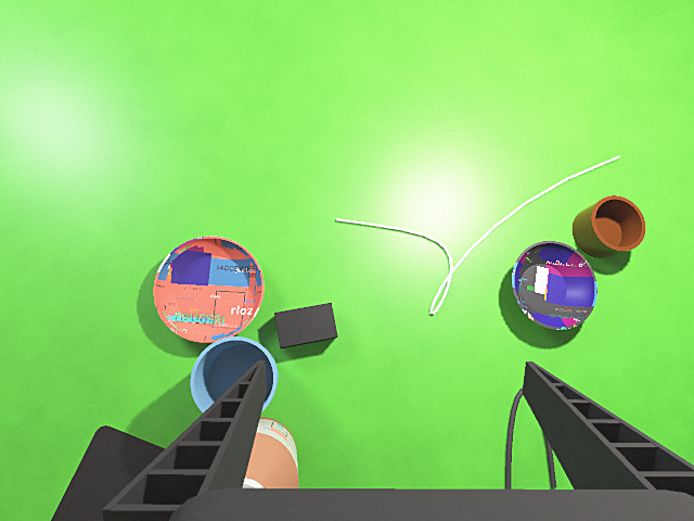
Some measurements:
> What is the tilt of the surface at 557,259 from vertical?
approximately 42°
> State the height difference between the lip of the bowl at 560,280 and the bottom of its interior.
approximately 2.2 cm
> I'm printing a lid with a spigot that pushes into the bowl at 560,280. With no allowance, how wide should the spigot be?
approximately 8.3 cm
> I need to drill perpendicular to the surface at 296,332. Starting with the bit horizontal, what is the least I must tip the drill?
approximately 90°
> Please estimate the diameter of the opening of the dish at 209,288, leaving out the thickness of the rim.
approximately 9.4 cm
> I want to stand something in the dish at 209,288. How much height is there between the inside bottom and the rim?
approximately 1.5 cm
